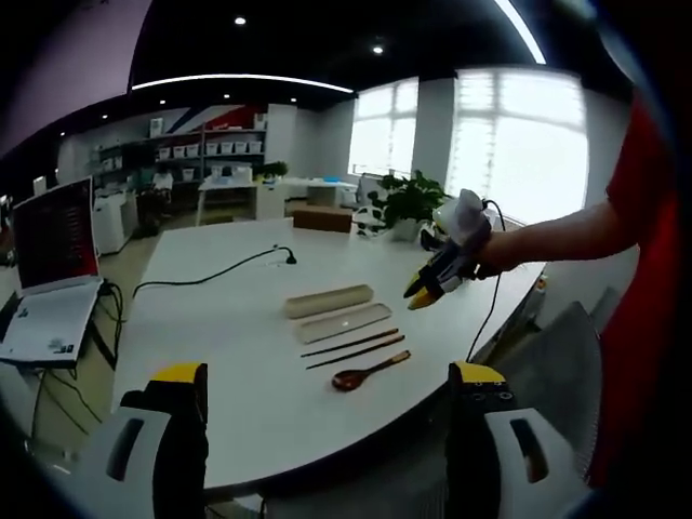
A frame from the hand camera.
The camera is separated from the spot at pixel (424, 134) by 288.1 cm.
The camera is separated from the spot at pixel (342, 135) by 490.1 cm.
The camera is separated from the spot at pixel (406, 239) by 116.0 cm.
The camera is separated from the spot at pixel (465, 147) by 240.1 cm.
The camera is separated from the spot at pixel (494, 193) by 218.6 cm.
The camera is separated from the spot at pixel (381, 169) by 397.5 cm.
